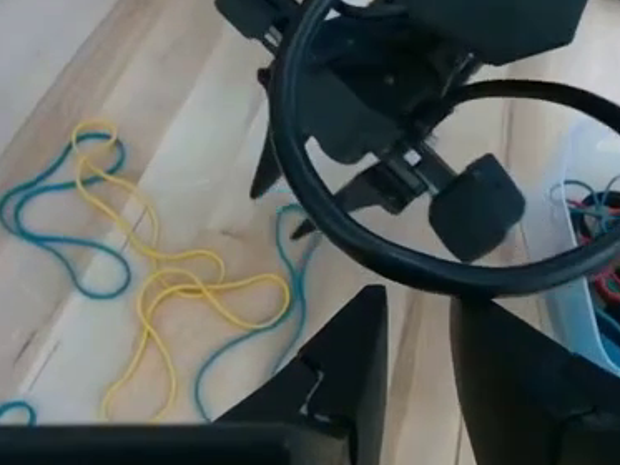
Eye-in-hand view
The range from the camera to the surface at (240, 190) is 347mm.
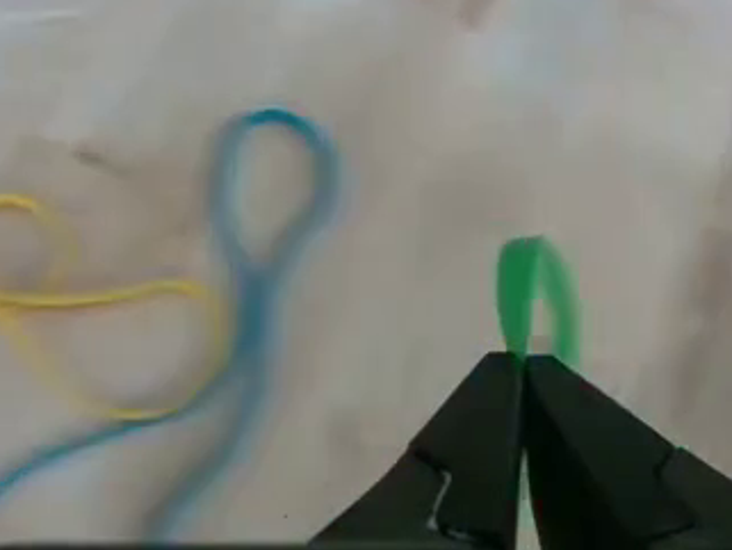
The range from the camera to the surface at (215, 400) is 179mm.
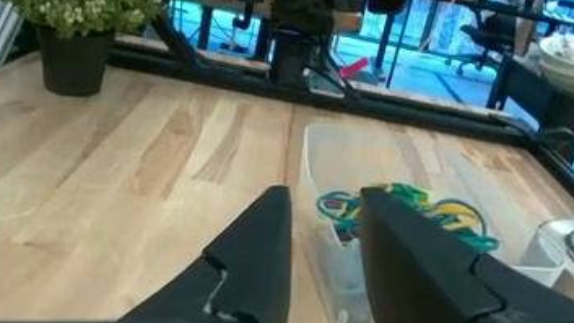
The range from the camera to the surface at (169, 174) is 493mm.
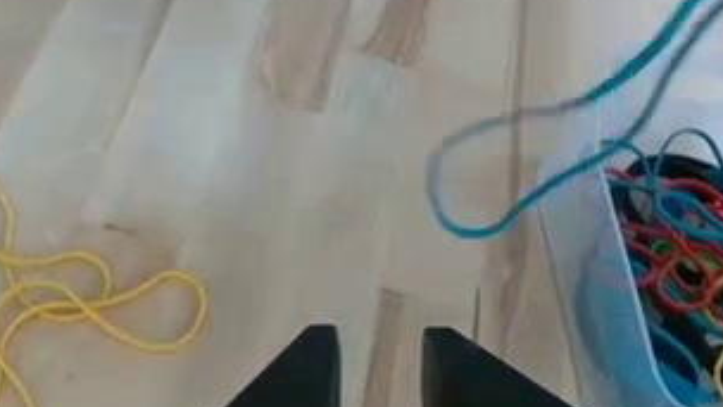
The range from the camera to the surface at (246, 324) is 310mm.
